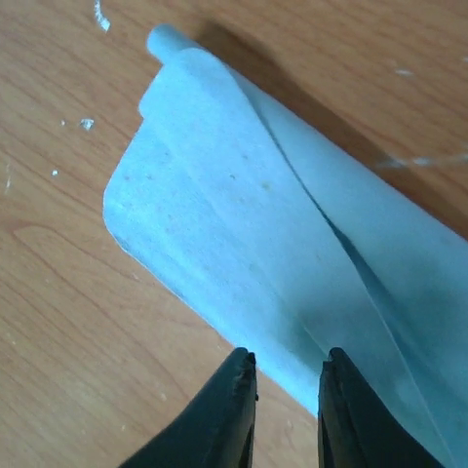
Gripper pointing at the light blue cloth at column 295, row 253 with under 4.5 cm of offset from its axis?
Yes
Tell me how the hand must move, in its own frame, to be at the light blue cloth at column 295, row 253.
0.1 cm right, 2.4 cm up, 1.4 cm forward
